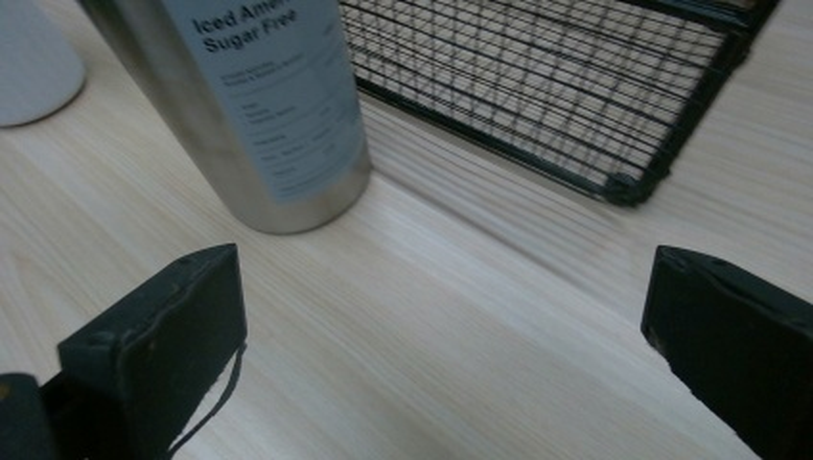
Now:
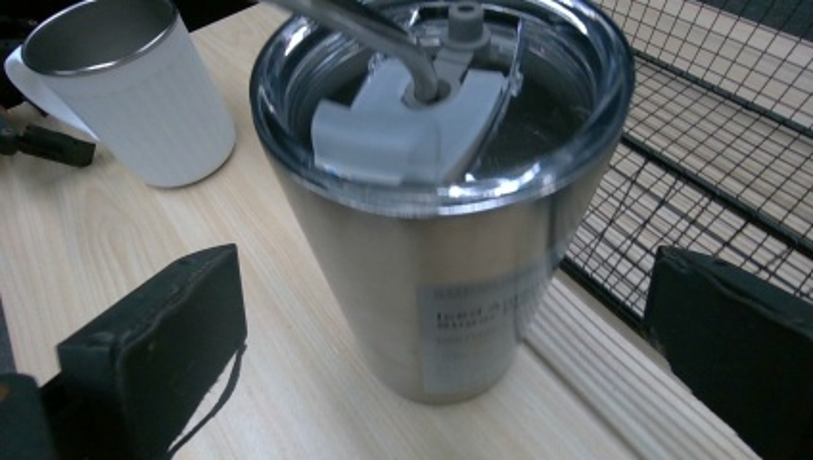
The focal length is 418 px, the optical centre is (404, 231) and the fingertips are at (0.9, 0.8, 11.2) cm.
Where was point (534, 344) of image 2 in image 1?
[383, 169]
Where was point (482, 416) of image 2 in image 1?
[344, 233]
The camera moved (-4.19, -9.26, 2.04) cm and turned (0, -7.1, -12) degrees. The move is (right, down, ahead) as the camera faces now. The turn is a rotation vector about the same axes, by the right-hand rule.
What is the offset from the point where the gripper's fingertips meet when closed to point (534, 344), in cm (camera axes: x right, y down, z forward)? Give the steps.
In image 1: (383, 169)
Lens distortion: small
Without the rotation = (383, 169) rotated by (0, 7.1, 12) degrees = (448, 171)
Disparity in y = 171 - 344 = -173 px
Pixels from centre = 171 - 231 = -60 px
Depth = (focal length × move down - pixels from centre × move ahead) / disparity = (418 × (-9.26) - (-60) × 2.04) / (-173) = (-3870.68 - (-122.4)) / (-173) = -3748.28 / (-173) = 21.7 cm
Right of the camera = (x - centre x) × depth / focal length = (534 - 404) × 21.7 / 418 = 6.7 cm
Down from the camera = (y - centre y) × depth / focal length = (344 - 231) × 21.7 / 418 = 5.9 cm
Offset = (right, down, depth) - fingertips = (6.7, 5.9, 21.7) - (0.9, 0.8, 11.2) = (5.8, 5.1, 10.5) cm
Between the fingers? no
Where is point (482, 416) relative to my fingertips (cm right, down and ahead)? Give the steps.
In image 1: (344, 233)
Lens distortion: small
Without the rotation = (344, 233) rotated by (0, 7.1, 12) degrees = (397, 226)
Disparity in y = 226 - 416 = -190 px
Pixels from centre = 226 - 231 = -5 px
Depth = (focal length × move down - pixels from centre × move ahead) / disparity = (418 × (-9.26) - (-5) × 2.04) / (-190) = (-3870.68 - (-10.2)) / (-190) = -3860.48 / (-190) = 20.3 cm
Right of the camera = (x - centre x) × depth / focal length = (482 - 404) × 20.3 / 418 = 3.8 cm
Down from the camera = (y - centre y) × depth / focal length = (416 - 231) × 20.3 / 418 = 9.0 cm
Offset = (right, down, depth) - fingertips = (3.8, 9.0, 20.3) - (0.9, 0.8, 11.2) = (2.9, 8.2, 9.1) cm
Between the fingers? no
